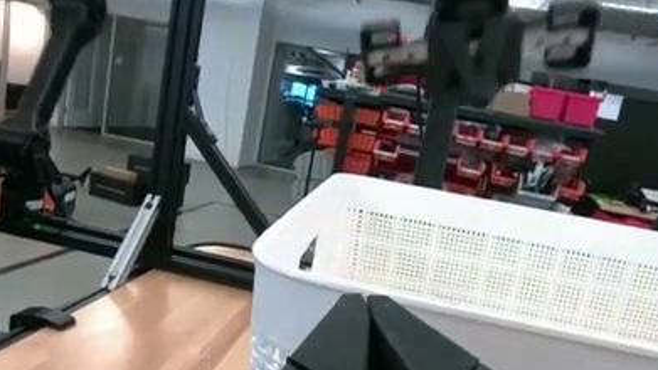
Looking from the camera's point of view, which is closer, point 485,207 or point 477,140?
point 485,207

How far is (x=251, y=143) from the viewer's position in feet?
15.700

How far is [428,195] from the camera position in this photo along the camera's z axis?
0.424 m

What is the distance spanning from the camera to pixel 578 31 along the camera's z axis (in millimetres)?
436

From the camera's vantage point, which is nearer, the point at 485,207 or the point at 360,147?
the point at 485,207

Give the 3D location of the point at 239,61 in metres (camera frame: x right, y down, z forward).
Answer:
(-0.772, -1.055, 4.741)

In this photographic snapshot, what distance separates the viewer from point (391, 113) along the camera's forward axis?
2.295m

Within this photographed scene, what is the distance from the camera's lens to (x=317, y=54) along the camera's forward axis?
15.436 feet

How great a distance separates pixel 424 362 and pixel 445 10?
1.365 ft

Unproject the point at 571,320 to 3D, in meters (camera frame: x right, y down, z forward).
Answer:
(0.186, 0.104, 0.418)

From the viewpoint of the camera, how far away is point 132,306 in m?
0.624

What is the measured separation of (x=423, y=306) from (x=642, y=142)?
4.056 m

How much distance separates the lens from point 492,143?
83.39 inches

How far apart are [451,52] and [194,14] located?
41.9 cm

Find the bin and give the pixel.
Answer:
[475, 347]

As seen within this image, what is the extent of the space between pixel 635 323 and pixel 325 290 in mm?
353

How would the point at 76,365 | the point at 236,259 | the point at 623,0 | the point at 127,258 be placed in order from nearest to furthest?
the point at 76,365
the point at 127,258
the point at 236,259
the point at 623,0

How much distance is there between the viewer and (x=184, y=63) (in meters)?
0.724
